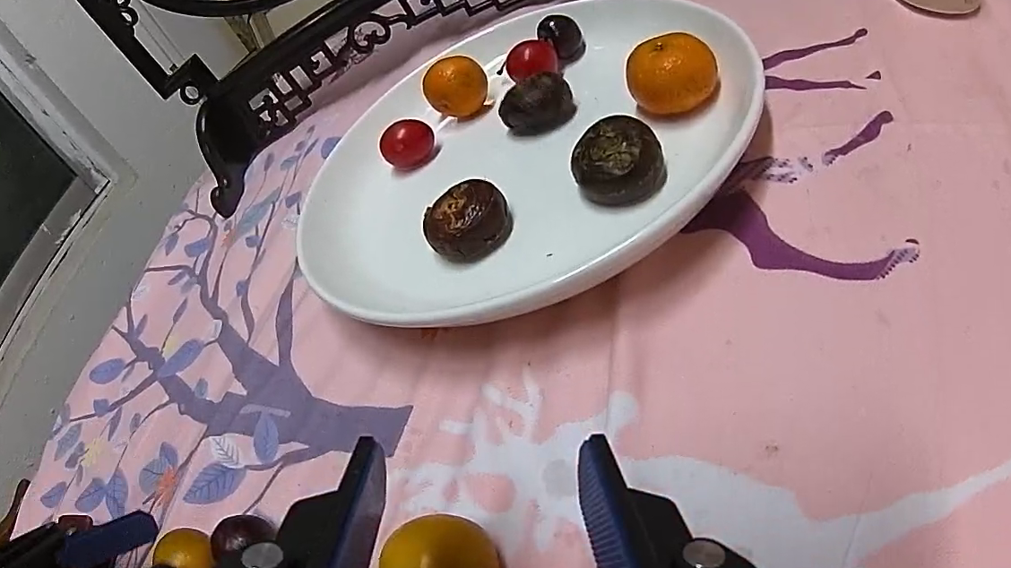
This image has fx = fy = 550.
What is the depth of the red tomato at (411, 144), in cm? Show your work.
Actual size: about 3.4 cm
Opposite edges: (379, 144), (435, 144)
Apparent size = 435 - 379 = 56 px
Distance = focal length * actual size / apparent size = 550 * 3.4 / 56 = 33.4 cm
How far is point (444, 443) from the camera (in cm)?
20.7
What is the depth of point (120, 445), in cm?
33.0
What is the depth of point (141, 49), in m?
0.410
